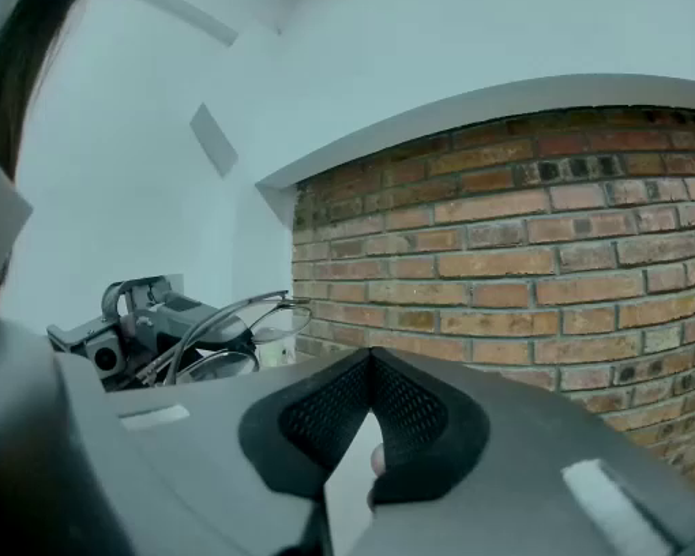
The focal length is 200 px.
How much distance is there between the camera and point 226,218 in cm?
58.0

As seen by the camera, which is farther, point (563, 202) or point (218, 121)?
point (218, 121)

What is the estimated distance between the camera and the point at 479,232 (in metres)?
0.353

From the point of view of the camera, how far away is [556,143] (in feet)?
0.763

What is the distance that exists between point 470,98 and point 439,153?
0.159 m

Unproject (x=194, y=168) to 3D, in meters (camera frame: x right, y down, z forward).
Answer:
(-0.495, -0.322, 0.523)

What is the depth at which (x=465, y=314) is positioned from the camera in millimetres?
374

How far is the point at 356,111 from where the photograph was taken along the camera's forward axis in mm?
345

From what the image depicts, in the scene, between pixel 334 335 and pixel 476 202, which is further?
pixel 334 335

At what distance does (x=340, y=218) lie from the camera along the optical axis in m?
0.570

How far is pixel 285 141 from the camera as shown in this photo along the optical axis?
0.479m

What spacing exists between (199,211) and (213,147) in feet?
0.689

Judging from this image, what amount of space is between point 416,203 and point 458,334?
30.3 cm

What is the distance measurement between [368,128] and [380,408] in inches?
17.35

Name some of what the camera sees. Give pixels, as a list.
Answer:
- glasses [218,320]

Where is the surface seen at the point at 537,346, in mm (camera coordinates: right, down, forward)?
(349, 145, 288)

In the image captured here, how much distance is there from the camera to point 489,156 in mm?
323

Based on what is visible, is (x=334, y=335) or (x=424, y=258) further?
(x=334, y=335)
